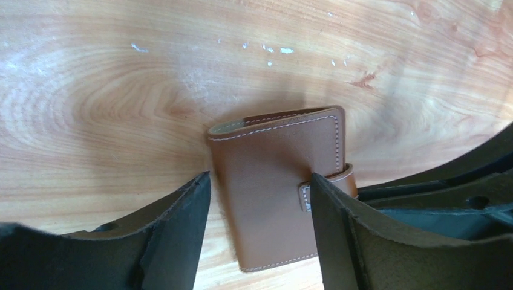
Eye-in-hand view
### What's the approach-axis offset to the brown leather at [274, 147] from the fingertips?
~6 millimeters

